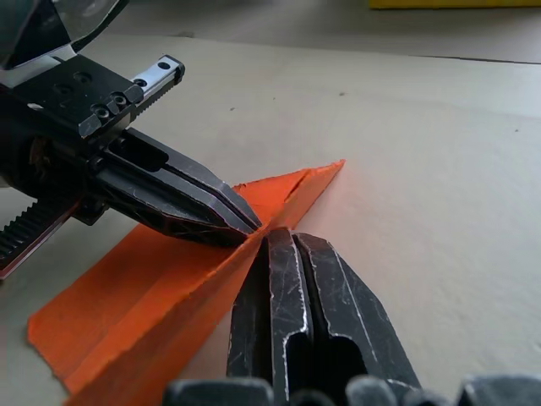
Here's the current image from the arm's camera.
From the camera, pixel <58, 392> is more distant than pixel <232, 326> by 6 cm.
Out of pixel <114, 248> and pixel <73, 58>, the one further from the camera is pixel <114, 248>.
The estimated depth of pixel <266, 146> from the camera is 19 cm.
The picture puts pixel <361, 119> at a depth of 19 cm.
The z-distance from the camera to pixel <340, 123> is 19 cm.
